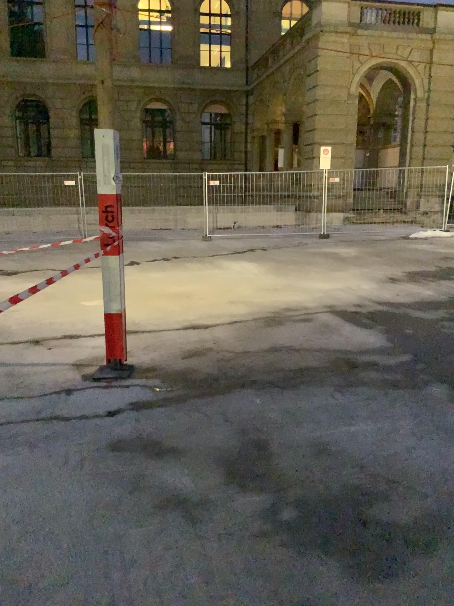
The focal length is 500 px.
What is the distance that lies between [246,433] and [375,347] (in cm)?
205

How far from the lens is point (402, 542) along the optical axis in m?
2.20

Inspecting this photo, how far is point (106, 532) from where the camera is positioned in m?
2.31

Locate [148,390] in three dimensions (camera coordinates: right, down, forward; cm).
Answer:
(-60, 74, 394)

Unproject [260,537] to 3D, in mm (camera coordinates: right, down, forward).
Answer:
(153, 1080, 2252)

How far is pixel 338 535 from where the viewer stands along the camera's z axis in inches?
88.7

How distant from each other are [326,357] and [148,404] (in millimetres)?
1735

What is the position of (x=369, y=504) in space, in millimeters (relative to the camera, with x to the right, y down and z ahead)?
(699, 1017, 2459)

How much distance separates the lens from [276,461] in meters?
2.87

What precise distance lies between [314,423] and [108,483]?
4.49ft

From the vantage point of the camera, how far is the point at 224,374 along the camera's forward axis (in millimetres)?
4266

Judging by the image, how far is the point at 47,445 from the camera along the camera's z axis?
312cm

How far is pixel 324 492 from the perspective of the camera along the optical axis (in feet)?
8.42

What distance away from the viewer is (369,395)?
3.72 metres

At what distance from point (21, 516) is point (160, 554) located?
0.77 meters

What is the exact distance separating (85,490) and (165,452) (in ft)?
1.75

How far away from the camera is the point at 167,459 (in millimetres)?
2930
